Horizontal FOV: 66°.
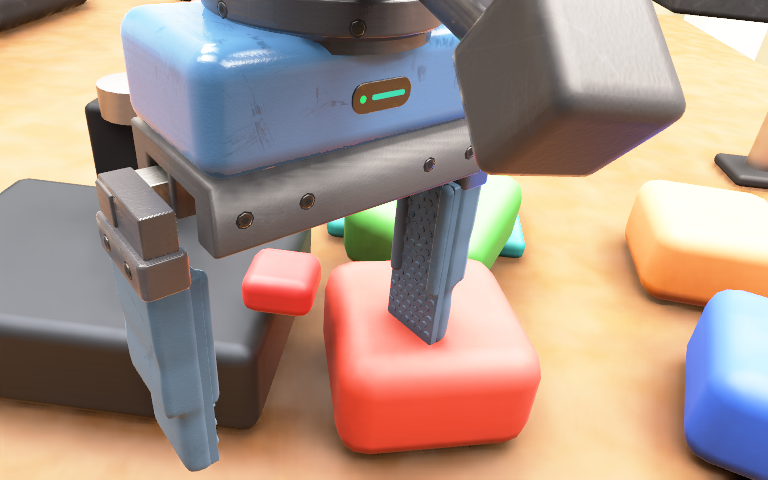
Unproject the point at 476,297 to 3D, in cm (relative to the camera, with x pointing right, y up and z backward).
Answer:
(4.4, -2.7, -28.0)

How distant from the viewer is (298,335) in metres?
0.327

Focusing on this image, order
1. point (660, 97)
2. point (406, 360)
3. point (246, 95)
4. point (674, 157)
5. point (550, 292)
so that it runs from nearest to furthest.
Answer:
point (660, 97) < point (246, 95) < point (406, 360) < point (550, 292) < point (674, 157)

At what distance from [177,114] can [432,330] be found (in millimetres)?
145

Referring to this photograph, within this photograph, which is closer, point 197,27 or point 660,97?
point 660,97

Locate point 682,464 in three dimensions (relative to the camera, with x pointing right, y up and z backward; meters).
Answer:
(0.139, -0.105, -0.275)

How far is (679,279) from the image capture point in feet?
1.206

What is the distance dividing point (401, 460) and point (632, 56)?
8.74 inches

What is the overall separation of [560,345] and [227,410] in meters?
0.190

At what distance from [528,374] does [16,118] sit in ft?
1.736

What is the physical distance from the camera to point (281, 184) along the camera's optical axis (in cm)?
14.3

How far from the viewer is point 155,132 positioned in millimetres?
154

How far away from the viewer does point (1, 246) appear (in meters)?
0.289

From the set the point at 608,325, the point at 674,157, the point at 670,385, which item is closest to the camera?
the point at 670,385

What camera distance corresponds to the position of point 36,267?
27.8cm

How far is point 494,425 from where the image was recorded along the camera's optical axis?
257mm

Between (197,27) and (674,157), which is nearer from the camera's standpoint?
(197,27)

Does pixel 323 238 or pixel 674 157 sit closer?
pixel 323 238

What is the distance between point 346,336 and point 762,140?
498 millimetres

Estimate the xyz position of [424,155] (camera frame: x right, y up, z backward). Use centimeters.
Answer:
(1.2, 2.5, -17.2)

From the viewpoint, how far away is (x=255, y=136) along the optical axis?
0.131 metres

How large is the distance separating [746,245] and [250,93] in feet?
1.108

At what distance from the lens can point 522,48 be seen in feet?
0.262
